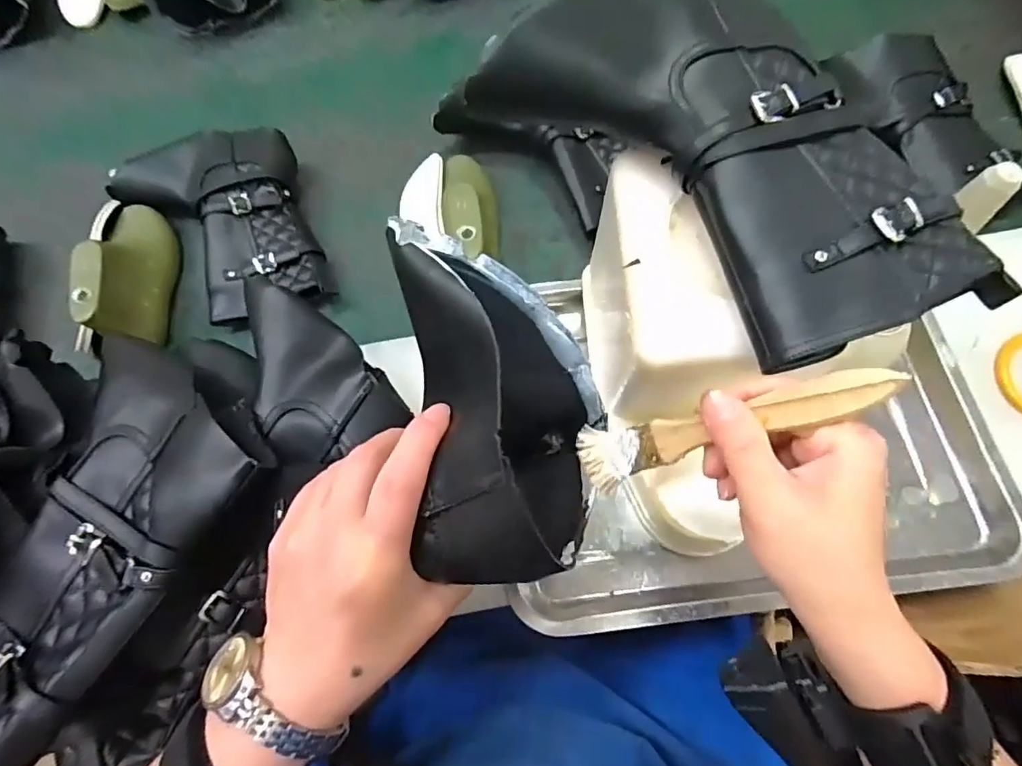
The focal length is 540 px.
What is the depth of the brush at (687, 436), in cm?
23.8
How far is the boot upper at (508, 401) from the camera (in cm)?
24.9
